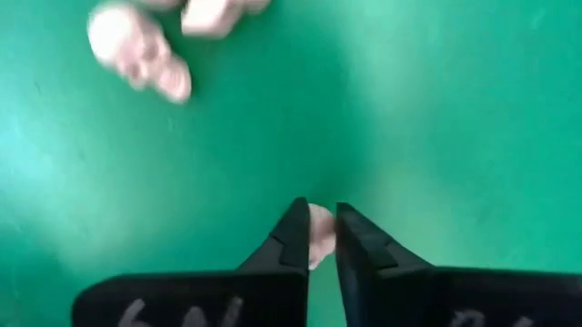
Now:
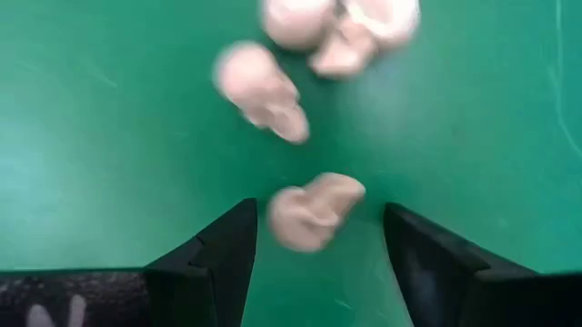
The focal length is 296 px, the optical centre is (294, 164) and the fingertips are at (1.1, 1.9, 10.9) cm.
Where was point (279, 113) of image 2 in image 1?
[154, 71]
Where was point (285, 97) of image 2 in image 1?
[159, 55]
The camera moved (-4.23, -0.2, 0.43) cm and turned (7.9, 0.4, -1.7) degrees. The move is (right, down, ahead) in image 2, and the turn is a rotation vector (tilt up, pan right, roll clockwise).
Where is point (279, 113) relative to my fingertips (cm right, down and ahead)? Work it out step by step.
In image 1: (154, 71)
Lens distortion: small
Corrected for the turn = (154, 71) rotated by (-7.9, -0.4, 1.7) degrees = (158, 110)
Parallax in x = 158 - 279 = -121 px
Pixels from centre = 158 - 294 = -136 px
Depth = (focal length · move right - pixels from centre · move ahead) / parallax = (296 · (-4.23) - (-136) · 0.43) / (-121) = (-1252.08 - (-58.48)) / (-121) = -1193.6 / (-121) = 9.9 cm
Right of the camera = (x - centre x) · depth / focal length = (279 - 294) · 9.9 / 296 = -0.5 cm
Down from the camera = (y - centre y) · depth / focal length = (113 - 164) · 9.9 / 296 = -1.7 cm
Offset = (right, down, depth) - fingertips = (-0.5, -1.7, 9.9) - (1.1, 1.9, 10.9) = (-1.6, -3.6, -1.0) cm
Between the fingers? no
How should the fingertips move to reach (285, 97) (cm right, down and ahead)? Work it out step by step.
In image 1: (159, 55)
Lens distortion: small
Corrected for the turn = (159, 55) rotated by (-7.9, -0.4, 1.7) degrees = (165, 95)
Parallax in x = 165 - 285 = -120 px
Pixels from centre = 165 - 294 = -129 px
Depth = (focal length · move right - pixels from centre · move ahead) / parallax = (296 · (-4.23) - (-129) · 0.43) / (-120) = (-1252.08 - (-55.47)) / (-120) = -1196.61 / (-120) = 10.0 cm
Right of the camera = (x - centre x) · depth / focal length = (285 - 294) · 10.0 / 296 = -0.3 cm
Down from the camera = (y - centre y) · depth / focal length = (97 - 164) · 10.0 / 296 = -2.3 cm
Offset = (right, down, depth) - fingertips = (-0.3, -2.3, 10.0) - (1.1, 1.9, 10.9) = (-1.4, -4.2, -0.9) cm
Between the fingers? no
